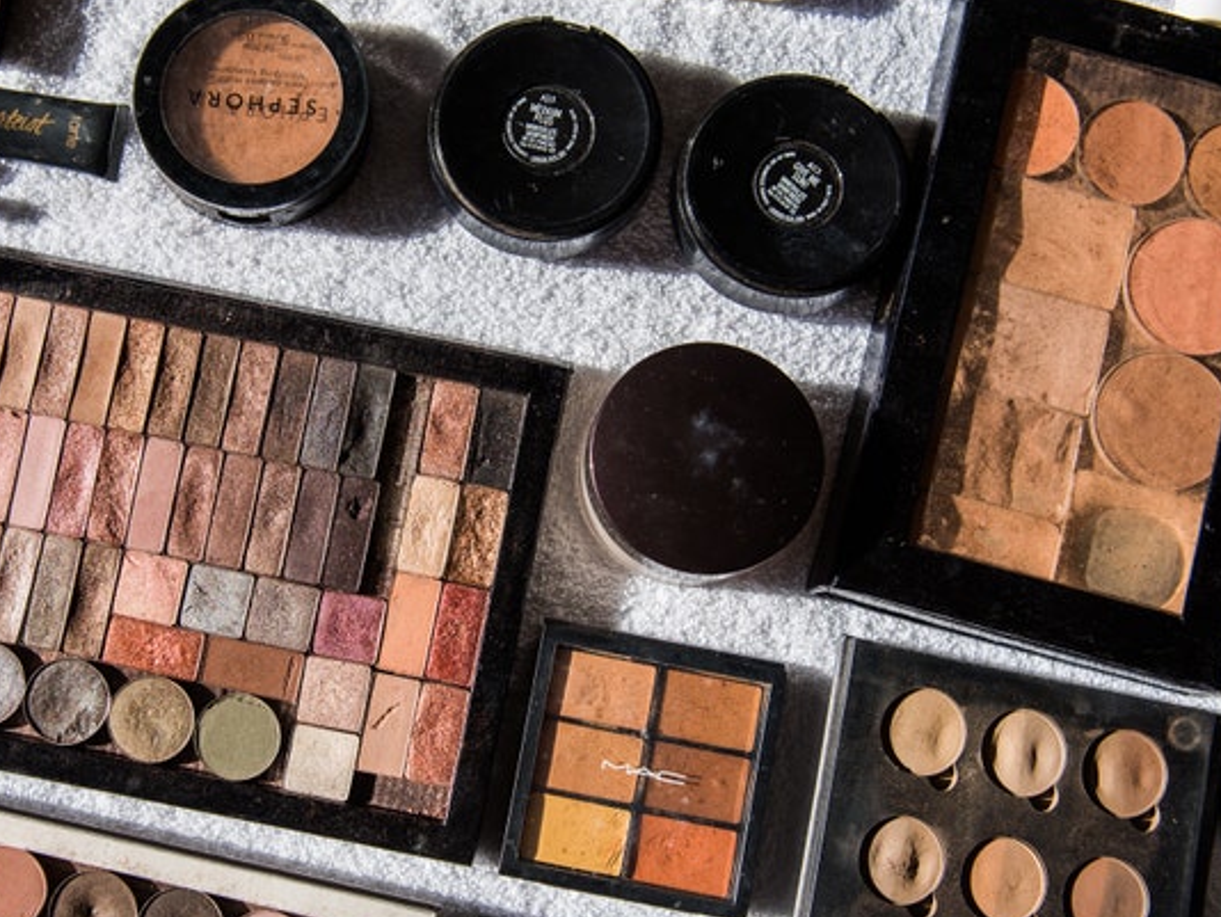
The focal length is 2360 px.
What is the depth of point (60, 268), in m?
0.716
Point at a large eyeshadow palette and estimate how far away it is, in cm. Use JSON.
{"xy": [190, 549], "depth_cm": 71.7}
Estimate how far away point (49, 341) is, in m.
0.716
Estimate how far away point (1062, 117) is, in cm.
71.1
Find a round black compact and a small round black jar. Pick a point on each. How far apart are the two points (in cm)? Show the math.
Round black compact: pixel (703, 460), depth ≈ 69.4 cm
Small round black jar: pixel (789, 193), depth ≈ 70.7 cm
Gap across the image ≈ 8.5 cm
Depth gap = 70.7 - 69.4 = 1.3 cm
Distance = sqrt(gap across the image^2 + depth gap^2) = sqrt(8.5^2 + 1.3^2) = 8.6 cm
